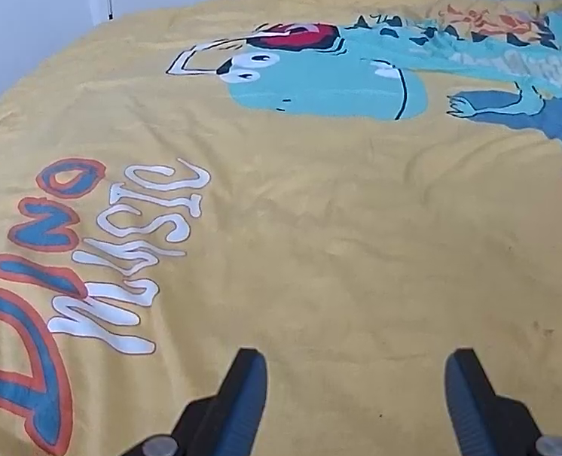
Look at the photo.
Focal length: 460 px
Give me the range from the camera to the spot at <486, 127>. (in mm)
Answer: 600mm
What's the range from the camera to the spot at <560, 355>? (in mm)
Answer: 322mm
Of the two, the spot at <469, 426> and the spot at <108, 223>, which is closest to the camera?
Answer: the spot at <469, 426>
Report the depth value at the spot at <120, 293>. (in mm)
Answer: 400mm
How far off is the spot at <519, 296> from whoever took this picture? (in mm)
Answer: 377mm
